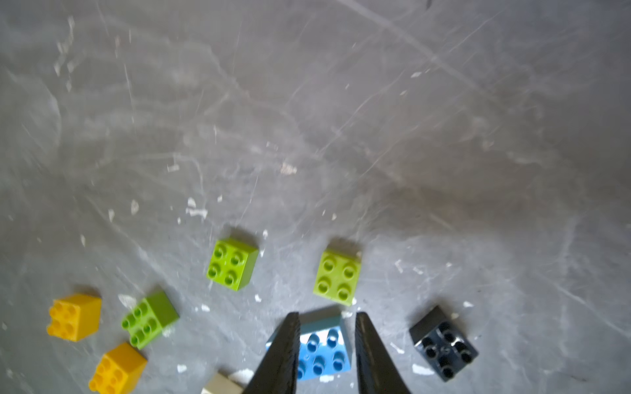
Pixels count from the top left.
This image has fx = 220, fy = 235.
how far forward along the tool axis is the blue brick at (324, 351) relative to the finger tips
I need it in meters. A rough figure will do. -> Approx. 0.04 m.
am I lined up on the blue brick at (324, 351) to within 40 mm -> nope
